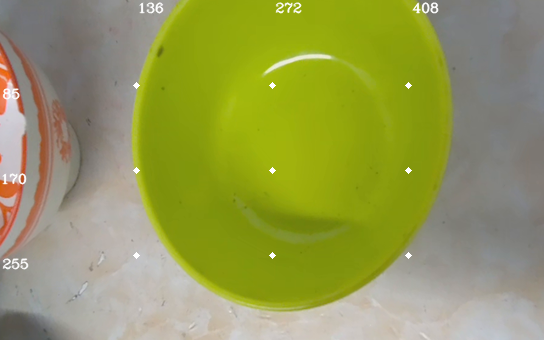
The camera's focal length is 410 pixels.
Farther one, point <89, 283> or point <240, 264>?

Point <89, 283>

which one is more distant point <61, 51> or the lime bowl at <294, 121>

Point <61, 51>

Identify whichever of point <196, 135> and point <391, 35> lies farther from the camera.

Point <196, 135>

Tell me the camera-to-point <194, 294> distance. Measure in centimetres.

20.5 cm

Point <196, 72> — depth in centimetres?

16.0 cm

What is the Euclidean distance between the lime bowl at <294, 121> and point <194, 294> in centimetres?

9.7 cm

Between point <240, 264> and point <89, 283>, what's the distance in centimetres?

12.3 cm

